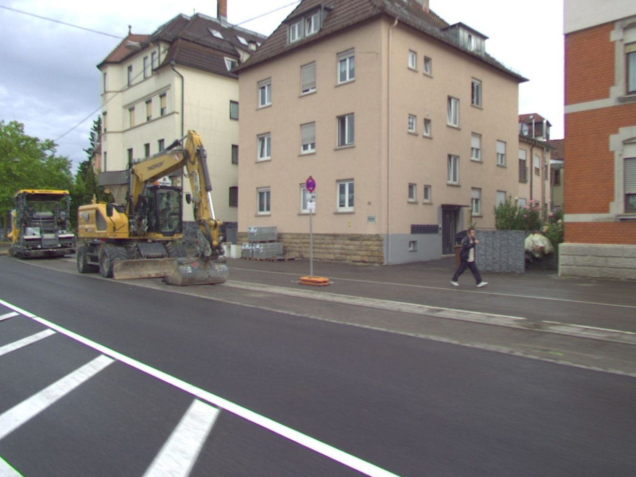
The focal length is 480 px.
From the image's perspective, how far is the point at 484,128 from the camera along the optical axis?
25231 millimetres

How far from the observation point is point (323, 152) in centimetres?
2179

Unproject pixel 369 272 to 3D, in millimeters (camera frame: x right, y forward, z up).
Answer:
(2075, 19438, -1306)

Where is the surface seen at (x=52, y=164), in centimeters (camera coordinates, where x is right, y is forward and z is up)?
(-3190, 5774, 861)

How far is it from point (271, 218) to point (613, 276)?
1559 cm

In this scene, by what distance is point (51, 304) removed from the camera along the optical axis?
11.2 m

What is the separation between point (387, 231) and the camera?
775 inches

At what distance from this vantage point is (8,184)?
53825 millimetres

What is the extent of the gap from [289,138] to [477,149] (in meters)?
9.81

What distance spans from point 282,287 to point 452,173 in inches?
489

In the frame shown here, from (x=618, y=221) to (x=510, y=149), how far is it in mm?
14927

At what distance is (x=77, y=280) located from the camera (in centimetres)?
1781

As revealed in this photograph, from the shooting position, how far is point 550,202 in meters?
40.1

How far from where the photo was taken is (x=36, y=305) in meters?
10.9

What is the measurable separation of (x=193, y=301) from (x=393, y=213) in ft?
35.1

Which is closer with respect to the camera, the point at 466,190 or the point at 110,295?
the point at 110,295

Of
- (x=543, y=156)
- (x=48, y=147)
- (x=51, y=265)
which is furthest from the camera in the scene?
(x=48, y=147)

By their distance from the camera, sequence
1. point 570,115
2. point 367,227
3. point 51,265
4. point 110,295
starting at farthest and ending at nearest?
point 51,265 > point 367,227 > point 570,115 > point 110,295

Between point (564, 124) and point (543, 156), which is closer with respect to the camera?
point (564, 124)

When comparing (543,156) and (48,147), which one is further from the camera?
(48,147)

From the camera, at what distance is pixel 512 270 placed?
51.2 ft

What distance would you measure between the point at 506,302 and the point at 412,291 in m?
2.66

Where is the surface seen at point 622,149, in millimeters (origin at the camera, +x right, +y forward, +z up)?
(8429, 13298, 2391)
